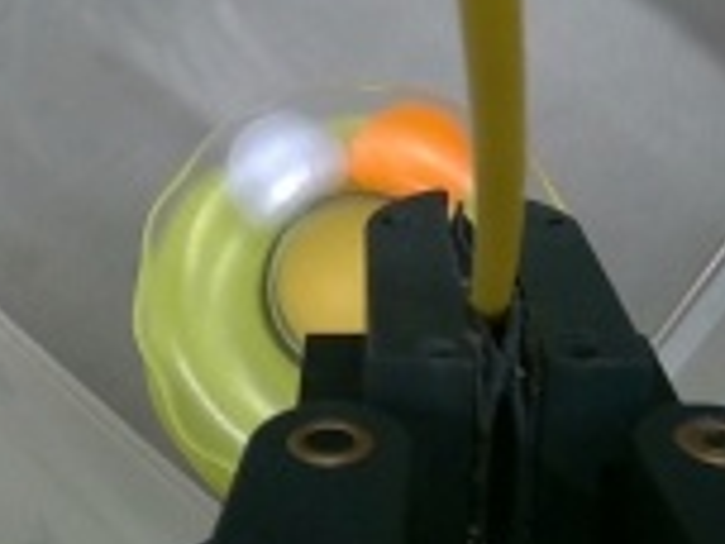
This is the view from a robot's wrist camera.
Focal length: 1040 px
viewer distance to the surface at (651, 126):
0.344 m.
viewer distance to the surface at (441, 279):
0.096 m.
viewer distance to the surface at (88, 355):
0.333 m.
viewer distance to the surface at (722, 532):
0.065 m.
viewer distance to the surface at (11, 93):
0.339 m.
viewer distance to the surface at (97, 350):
0.334 m.
